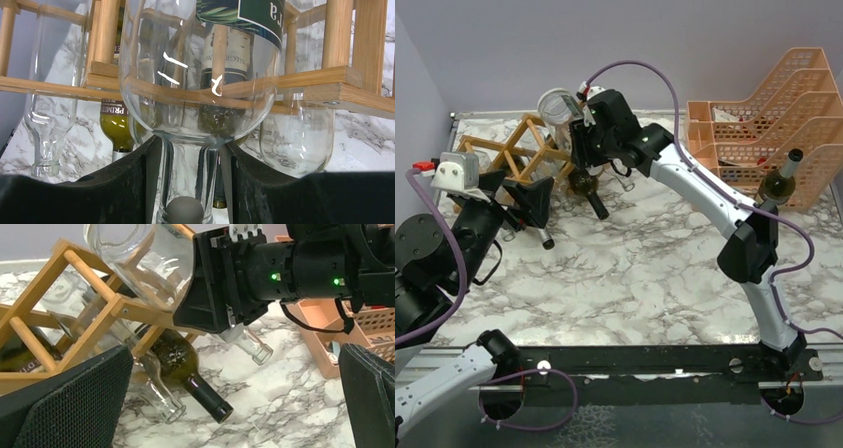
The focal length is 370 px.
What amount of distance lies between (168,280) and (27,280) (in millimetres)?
409

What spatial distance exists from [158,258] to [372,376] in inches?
13.77

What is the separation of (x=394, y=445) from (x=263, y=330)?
64.3 cm

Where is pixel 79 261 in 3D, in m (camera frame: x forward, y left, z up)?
(0.441, 0.134, 0.087)

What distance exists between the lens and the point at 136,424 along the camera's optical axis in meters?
0.58

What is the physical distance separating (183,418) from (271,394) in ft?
0.53

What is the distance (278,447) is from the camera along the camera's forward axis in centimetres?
57.8

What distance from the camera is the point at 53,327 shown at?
0.52m

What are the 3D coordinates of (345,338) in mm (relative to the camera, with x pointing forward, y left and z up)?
(686, -291, -7)

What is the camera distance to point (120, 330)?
0.51 meters

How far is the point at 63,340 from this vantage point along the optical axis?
0.52 metres

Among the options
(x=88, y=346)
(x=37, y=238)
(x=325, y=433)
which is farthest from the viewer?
(x=37, y=238)

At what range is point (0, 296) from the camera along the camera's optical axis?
0.69 m

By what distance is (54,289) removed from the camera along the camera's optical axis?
552mm

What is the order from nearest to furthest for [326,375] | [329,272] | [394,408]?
[394,408], [329,272], [326,375]

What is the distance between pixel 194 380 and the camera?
0.53 meters

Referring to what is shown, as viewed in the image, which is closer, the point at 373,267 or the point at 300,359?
the point at 373,267

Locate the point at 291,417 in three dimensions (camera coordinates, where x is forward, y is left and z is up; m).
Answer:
(0.614, -0.161, -0.138)

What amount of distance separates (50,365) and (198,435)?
0.819 feet

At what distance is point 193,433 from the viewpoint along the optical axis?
57.8cm

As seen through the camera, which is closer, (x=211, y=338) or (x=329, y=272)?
(x=329, y=272)

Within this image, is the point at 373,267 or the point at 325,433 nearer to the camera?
the point at 373,267

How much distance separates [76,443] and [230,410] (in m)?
0.41
